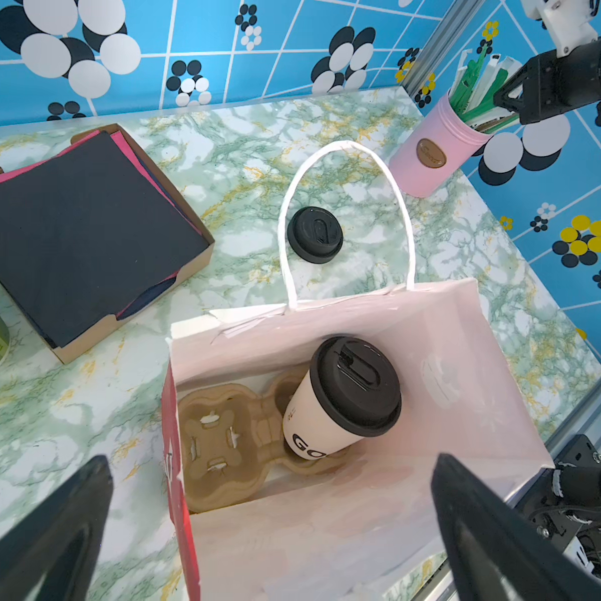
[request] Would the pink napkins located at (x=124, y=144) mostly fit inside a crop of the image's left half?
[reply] yes
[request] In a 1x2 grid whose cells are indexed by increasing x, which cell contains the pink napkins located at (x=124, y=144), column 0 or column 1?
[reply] column 0
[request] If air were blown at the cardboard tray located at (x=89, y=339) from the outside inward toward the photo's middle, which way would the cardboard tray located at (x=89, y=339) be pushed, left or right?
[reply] right
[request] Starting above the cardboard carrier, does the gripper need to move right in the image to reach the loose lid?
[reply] yes
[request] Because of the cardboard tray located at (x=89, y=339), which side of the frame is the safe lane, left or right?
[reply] right
